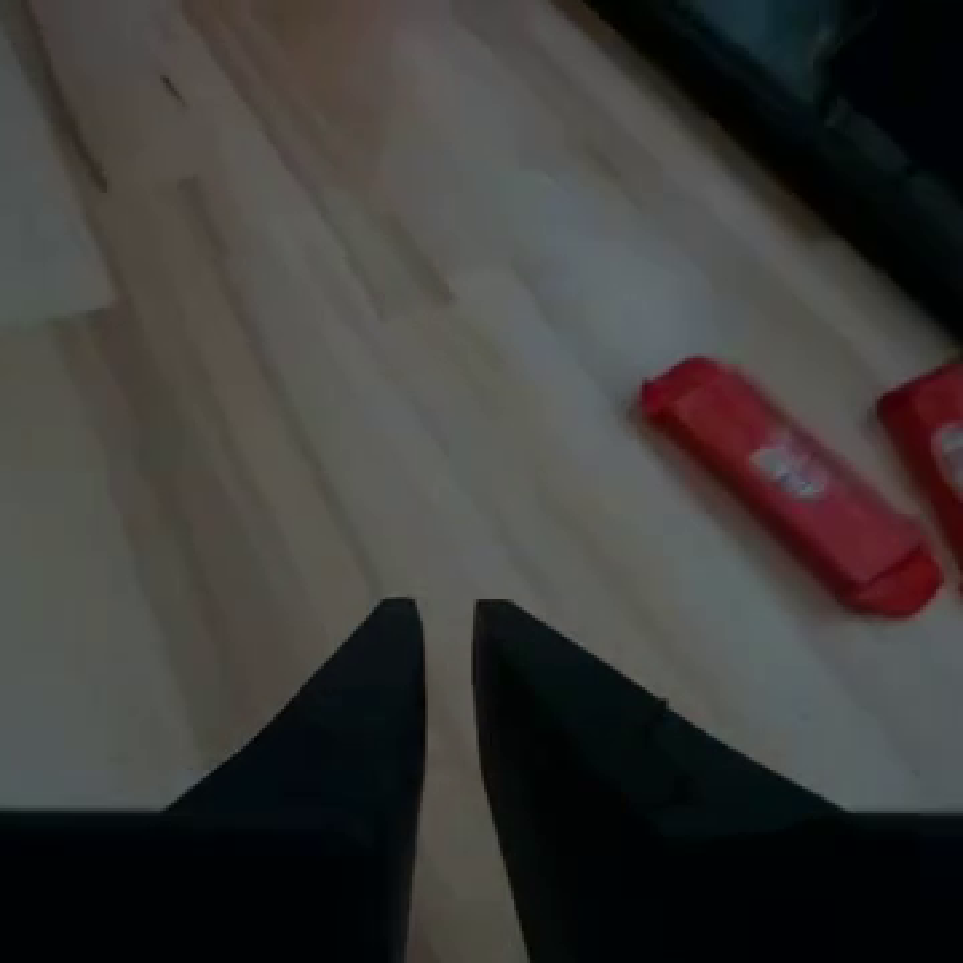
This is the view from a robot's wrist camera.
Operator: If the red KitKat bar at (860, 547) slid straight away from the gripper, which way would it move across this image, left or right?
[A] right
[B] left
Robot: A
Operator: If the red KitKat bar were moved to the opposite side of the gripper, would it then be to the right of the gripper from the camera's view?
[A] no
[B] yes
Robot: A
